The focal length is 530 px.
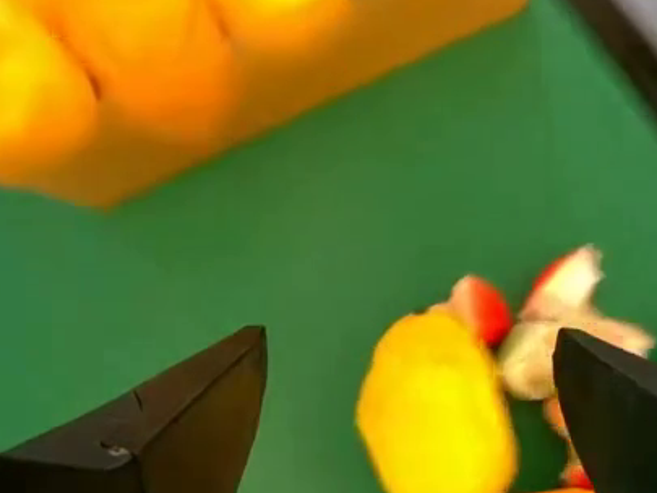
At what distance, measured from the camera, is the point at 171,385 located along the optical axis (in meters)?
0.077

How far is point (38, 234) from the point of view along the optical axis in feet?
0.818

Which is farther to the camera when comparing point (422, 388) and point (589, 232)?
point (589, 232)

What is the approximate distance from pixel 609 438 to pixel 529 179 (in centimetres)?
15.1

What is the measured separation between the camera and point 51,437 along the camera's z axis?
0.205 feet

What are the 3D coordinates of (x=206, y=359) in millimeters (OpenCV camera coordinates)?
(-19, 18, 86)

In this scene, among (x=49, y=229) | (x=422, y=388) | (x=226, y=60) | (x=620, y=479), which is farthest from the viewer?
(x=49, y=229)

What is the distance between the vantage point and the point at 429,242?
216mm

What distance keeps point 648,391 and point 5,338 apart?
0.249 m

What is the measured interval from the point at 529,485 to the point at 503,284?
0.075 meters

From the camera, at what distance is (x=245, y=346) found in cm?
9.2

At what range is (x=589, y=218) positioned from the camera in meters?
0.206

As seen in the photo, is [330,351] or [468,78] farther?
[468,78]

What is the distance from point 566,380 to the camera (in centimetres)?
9.8

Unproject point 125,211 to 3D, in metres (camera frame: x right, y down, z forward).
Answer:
(-0.091, -0.016, 0.245)

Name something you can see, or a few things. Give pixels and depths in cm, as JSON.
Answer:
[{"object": "yellow lemon", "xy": [437, 422], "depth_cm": 15.2}]

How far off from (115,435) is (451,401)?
113 mm

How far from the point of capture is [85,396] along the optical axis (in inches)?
8.78
